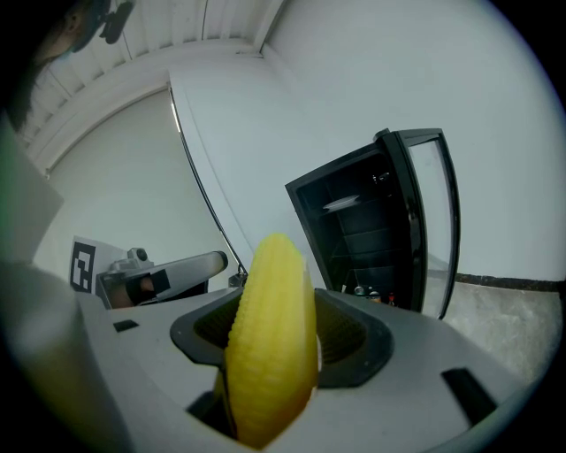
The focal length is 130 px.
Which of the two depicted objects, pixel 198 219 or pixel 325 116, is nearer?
pixel 325 116

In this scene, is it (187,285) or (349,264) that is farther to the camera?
(349,264)

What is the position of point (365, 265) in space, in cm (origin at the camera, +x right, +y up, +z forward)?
(51.3, -25.7, 74.0)

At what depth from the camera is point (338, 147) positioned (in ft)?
2.69

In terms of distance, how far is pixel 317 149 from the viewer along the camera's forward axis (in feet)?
3.25

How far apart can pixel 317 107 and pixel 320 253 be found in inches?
39.38

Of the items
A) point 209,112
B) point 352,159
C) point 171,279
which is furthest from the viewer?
point 209,112

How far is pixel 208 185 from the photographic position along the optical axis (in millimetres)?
748

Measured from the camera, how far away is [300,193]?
0.51 meters

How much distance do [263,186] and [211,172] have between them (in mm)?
347

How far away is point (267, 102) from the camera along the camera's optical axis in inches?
34.96

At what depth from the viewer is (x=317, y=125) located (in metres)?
0.82

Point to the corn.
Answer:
(270, 355)

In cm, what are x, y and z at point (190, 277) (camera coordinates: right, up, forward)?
(-8.7, -4.9, 10.6)

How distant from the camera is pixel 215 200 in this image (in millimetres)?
766

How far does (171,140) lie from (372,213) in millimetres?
1547

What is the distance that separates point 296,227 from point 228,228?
47.1 cm

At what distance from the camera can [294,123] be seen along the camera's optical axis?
0.95 metres
